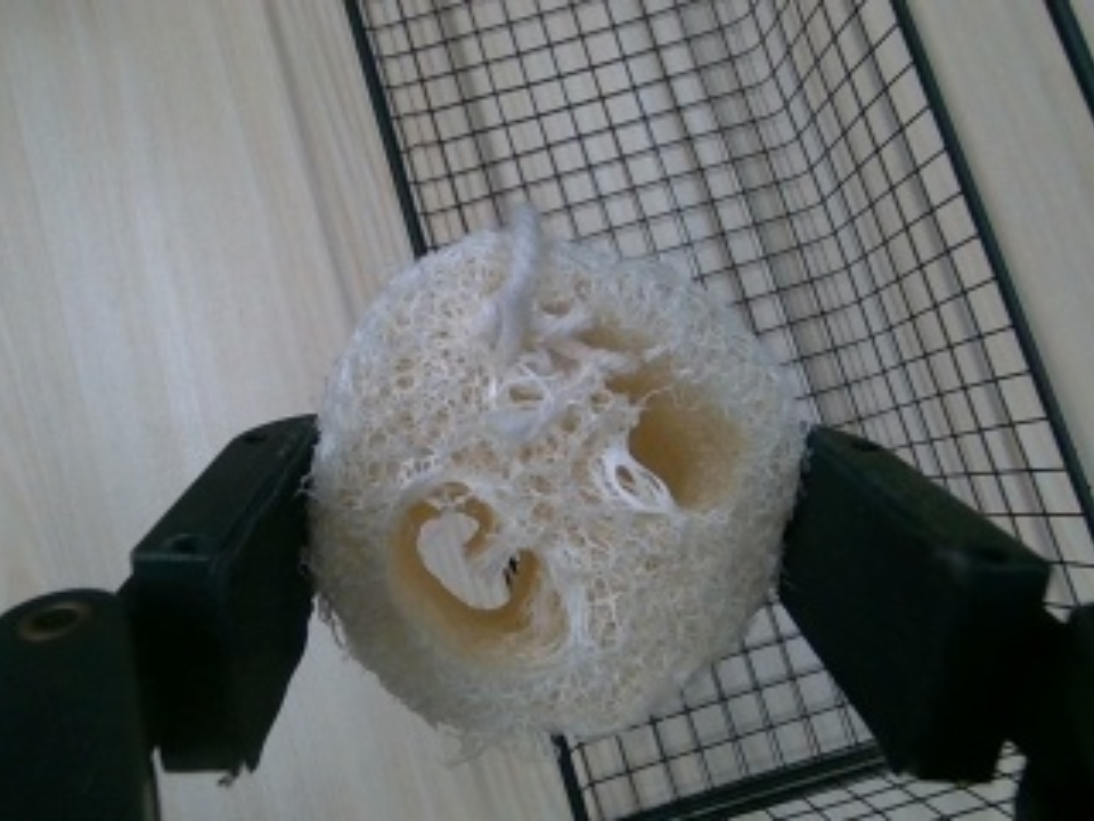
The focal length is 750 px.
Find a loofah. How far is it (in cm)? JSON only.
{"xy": [558, 456], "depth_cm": 7.3}
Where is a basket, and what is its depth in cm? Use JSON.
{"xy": [719, 131], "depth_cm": 27.8}
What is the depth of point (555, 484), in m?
0.074
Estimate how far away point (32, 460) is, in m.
0.268
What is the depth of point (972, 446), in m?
0.263
